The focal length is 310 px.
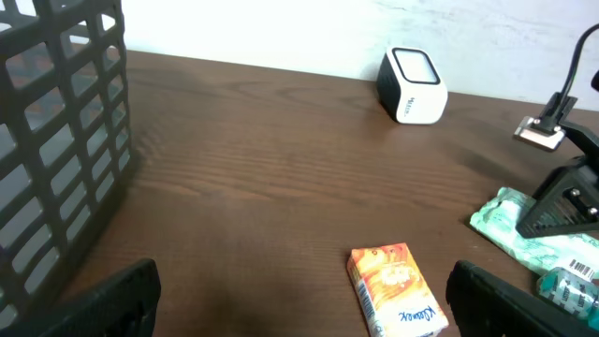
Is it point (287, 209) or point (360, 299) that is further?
point (287, 209)

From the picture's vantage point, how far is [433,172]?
41.5 centimetres

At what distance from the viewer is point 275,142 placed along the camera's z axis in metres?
0.402

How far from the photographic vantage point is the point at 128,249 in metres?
0.255

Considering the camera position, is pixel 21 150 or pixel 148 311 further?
pixel 21 150

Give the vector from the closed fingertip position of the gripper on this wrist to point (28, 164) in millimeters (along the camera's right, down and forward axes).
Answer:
(-132, -36, 51)

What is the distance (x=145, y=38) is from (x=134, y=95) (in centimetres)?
16.3

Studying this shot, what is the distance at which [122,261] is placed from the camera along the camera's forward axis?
9.65 inches

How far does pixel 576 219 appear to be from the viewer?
29.3 cm

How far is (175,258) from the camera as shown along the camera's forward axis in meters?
0.256

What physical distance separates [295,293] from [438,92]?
38.4cm

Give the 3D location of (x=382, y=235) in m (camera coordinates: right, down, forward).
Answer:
(0.084, 0.069, 0.315)

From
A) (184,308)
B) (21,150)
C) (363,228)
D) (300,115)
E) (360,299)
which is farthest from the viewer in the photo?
(300,115)

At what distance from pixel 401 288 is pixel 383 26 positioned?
486 mm

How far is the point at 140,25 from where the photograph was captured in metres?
0.517

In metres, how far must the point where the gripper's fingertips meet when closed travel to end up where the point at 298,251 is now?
0.192

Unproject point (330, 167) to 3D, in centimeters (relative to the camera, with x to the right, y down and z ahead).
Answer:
(3.7, -0.2, 38.5)

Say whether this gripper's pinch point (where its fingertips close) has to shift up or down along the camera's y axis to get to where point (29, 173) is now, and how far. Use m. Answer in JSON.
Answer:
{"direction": "up", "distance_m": 0.031}

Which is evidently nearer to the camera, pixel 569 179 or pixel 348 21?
pixel 569 179

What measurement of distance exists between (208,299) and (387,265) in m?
0.148

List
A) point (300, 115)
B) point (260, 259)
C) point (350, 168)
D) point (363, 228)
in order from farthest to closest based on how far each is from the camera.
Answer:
1. point (300, 115)
2. point (350, 168)
3. point (363, 228)
4. point (260, 259)

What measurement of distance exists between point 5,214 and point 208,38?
47.9 centimetres

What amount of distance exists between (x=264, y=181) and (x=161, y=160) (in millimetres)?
118

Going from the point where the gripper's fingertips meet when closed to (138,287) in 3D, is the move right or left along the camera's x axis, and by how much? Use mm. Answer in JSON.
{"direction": "left", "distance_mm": 44}

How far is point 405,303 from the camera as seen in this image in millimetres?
231

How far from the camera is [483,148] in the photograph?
19.36 inches

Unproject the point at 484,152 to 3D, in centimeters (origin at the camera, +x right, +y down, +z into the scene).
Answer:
(29.1, -2.7, 48.2)
